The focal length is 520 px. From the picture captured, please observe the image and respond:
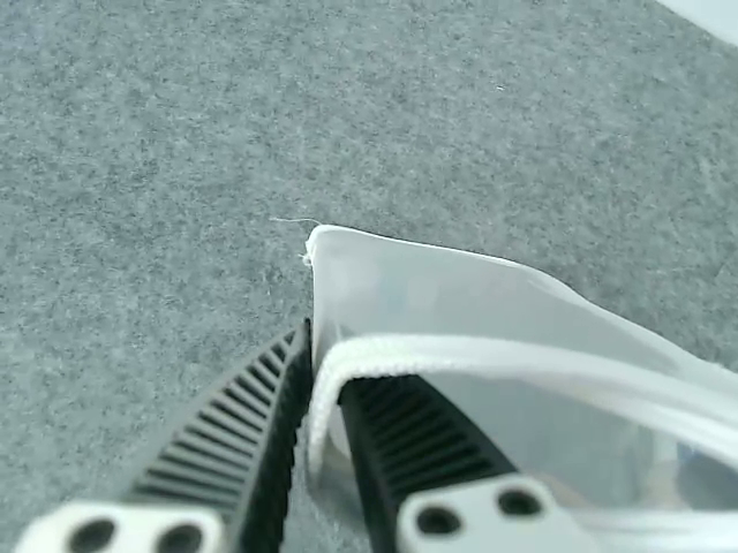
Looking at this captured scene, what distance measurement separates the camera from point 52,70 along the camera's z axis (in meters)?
0.306

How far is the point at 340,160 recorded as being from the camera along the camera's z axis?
308 mm

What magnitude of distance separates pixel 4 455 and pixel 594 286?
1.050 feet

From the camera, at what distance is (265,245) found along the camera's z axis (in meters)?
0.288

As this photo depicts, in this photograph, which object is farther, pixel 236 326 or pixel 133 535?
pixel 236 326

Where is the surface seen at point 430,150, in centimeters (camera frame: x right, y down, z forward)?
(3.8, -8.0, 31.6)

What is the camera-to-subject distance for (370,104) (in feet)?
1.055

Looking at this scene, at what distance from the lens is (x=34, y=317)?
0.881ft

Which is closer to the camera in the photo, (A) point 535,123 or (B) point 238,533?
(B) point 238,533

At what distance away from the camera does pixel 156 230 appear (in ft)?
0.935

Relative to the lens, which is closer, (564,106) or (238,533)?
(238,533)

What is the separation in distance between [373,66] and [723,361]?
0.269 m

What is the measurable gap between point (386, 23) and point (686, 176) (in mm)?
213

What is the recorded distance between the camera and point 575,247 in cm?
30.6

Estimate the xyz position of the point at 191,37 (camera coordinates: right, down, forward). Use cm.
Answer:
(-10.9, -15.1, 32.3)

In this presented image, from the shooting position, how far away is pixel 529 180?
1.037 ft

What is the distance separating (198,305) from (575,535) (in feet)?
0.777

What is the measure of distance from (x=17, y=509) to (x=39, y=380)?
0.199 feet

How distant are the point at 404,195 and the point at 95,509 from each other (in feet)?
0.831

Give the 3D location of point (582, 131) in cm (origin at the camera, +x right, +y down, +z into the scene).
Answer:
(13.5, -9.5, 32.9)

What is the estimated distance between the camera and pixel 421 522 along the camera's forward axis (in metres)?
0.075
